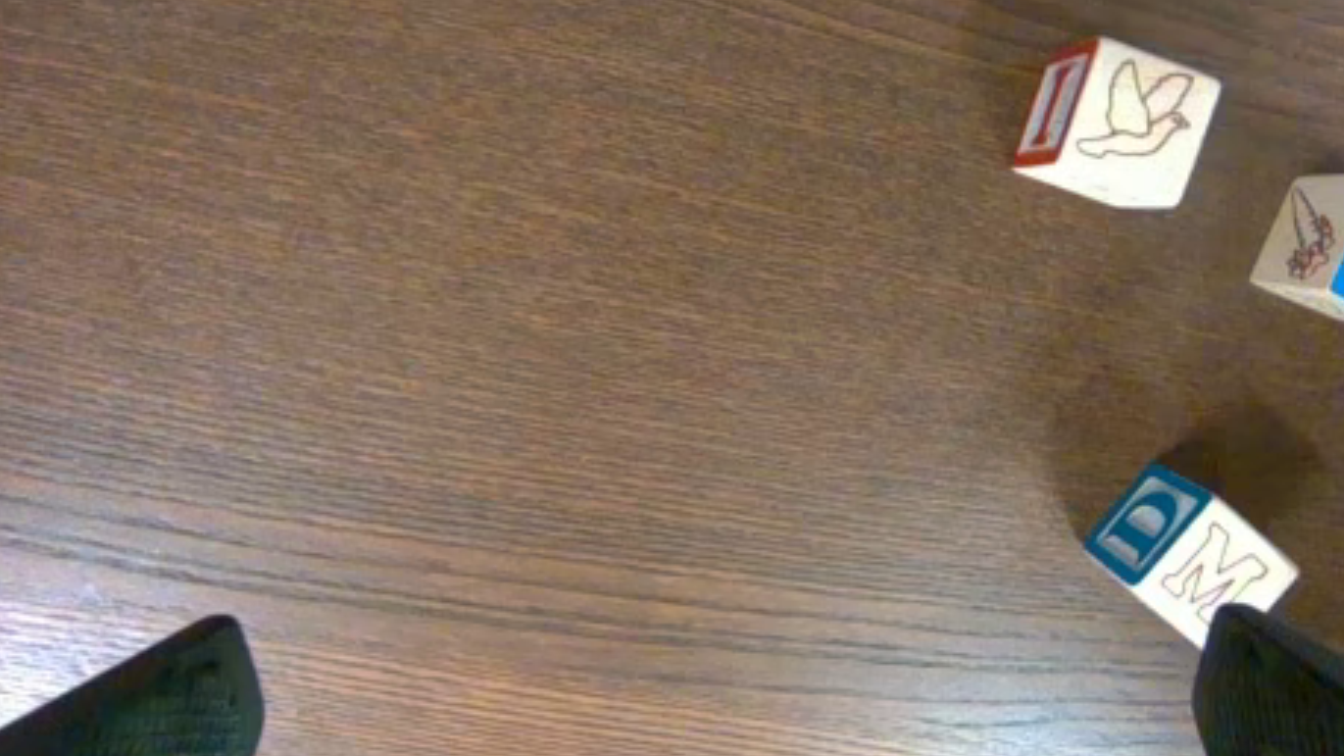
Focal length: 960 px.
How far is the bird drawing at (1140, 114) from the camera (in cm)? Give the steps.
Real span ≈ 1.8 cm
Edge pixels: (1110, 107), (1187, 127)
Span in the image = sqrt((1187 - 1110)^2 + (127 - 107)^2) = 80 px
Depth = focal length * real span / span in the image = 960 * 1.8 / 80 = 21.6 cm
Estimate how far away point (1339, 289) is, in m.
0.218
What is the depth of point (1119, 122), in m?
0.209
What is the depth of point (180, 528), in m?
0.234
